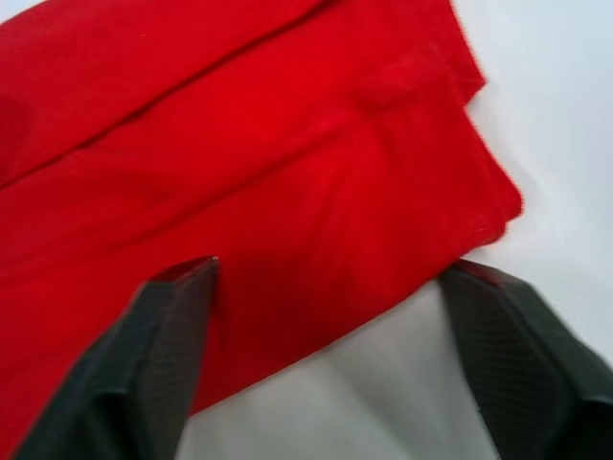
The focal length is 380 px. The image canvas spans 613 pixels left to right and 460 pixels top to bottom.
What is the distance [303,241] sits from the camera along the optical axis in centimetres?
9.5

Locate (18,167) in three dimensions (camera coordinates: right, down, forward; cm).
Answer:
(-9.6, -2.0, 12.4)

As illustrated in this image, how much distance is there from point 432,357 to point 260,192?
6.1 cm

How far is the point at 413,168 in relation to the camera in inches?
3.67

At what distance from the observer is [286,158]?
0.330 feet

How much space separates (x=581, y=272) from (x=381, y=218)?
4.9cm

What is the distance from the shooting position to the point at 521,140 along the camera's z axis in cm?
9.8

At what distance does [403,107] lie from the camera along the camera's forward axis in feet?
0.314

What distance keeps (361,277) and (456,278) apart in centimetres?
2.2

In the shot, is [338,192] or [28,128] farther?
[28,128]

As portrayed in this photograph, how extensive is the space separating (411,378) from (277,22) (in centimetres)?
10.7

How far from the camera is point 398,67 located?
0.319 feet

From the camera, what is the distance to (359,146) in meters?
0.098

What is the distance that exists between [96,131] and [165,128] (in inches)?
0.99

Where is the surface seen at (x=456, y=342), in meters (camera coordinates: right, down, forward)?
(0.035, 0.027, 0.087)

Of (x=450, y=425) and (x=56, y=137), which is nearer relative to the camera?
(x=450, y=425)

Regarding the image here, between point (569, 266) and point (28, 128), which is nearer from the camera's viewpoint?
point (569, 266)

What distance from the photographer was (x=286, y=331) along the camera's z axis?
0.310 feet

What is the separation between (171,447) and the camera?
0.220ft

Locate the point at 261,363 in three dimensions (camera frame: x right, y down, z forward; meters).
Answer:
(-0.012, 0.035, 0.096)
